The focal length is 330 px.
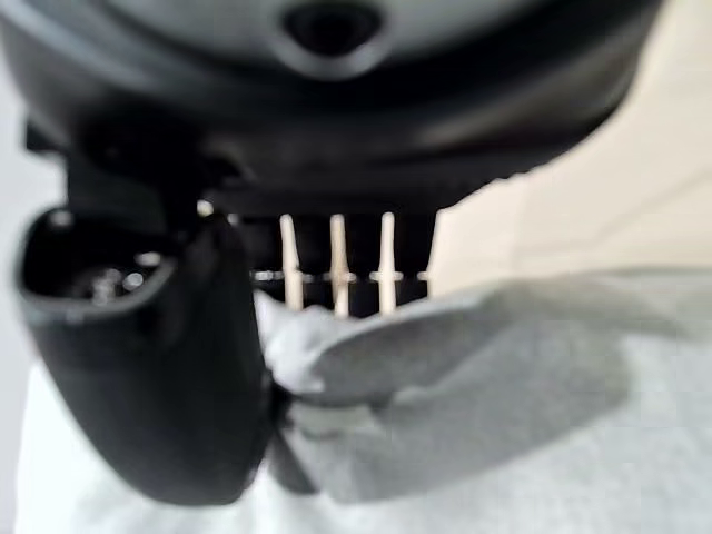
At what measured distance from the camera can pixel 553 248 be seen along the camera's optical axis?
0.954 feet

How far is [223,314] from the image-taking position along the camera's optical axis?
7.5cm

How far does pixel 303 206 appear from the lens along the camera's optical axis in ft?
0.268

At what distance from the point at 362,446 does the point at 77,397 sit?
0.239 ft

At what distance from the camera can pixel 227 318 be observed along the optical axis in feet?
0.250

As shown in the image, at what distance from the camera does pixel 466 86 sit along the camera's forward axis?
0.156 feet

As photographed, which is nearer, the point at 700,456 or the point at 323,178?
the point at 323,178

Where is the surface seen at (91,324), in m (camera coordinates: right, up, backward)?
(-0.044, -0.008, -0.056)

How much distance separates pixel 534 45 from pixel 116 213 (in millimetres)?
71

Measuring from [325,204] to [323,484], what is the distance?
0.280 feet

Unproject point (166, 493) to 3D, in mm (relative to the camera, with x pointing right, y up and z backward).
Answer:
(-50, -57, -89)

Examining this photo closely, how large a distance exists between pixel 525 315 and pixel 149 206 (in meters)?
0.123

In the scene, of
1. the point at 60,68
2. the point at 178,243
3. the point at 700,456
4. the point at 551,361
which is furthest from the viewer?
the point at 551,361

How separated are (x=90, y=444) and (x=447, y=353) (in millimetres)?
100

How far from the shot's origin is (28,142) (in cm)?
5.6

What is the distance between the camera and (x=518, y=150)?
0.198 ft

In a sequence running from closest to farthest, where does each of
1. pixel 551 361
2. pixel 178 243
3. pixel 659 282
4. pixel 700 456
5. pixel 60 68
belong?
pixel 60 68, pixel 178 243, pixel 700 456, pixel 551 361, pixel 659 282

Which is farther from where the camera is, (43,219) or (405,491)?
(405,491)

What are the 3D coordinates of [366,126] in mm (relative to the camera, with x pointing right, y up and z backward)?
(2, 22, -50)

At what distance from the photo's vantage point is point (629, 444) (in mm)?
98

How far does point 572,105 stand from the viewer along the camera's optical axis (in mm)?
54

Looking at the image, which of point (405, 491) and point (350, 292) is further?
point (350, 292)

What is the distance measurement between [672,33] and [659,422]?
0.954 ft
